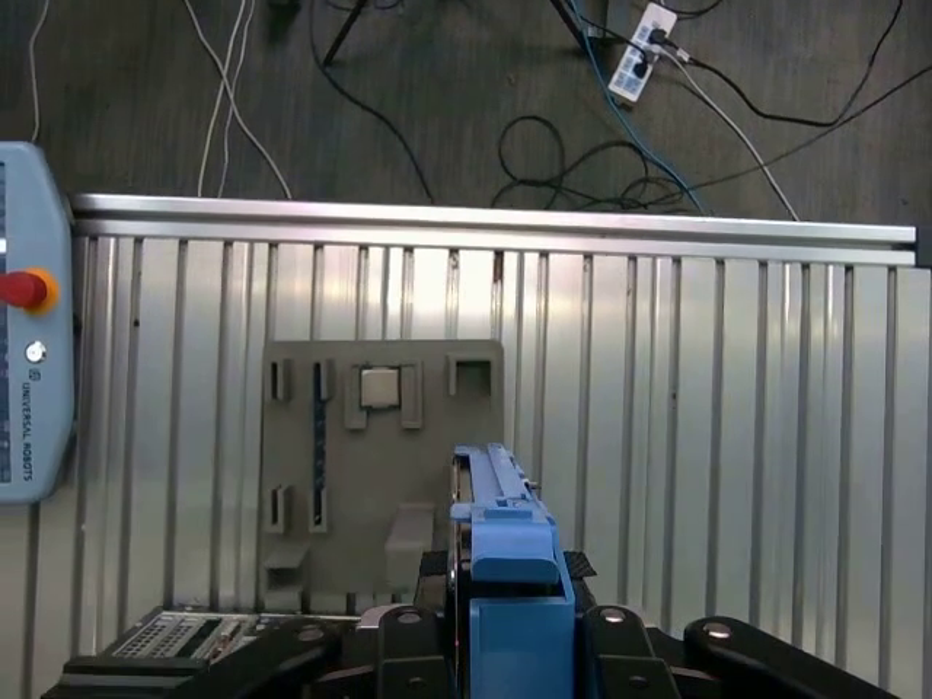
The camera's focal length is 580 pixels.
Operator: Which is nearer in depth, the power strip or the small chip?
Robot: the small chip
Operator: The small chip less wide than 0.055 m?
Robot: yes
